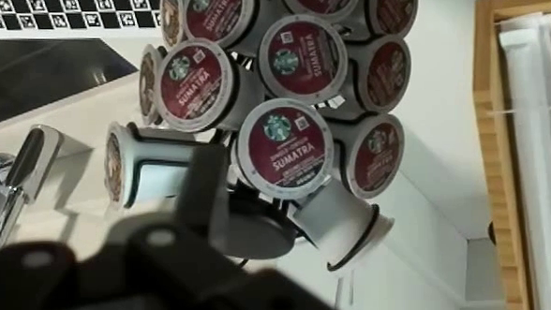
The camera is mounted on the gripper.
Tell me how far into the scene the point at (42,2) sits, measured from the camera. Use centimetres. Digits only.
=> 71.1
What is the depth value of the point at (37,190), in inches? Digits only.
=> 41.6
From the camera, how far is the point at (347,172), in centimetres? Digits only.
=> 37.2
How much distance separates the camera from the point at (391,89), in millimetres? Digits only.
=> 418
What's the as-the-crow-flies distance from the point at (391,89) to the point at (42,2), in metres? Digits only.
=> 0.445
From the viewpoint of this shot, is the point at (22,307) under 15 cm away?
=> yes
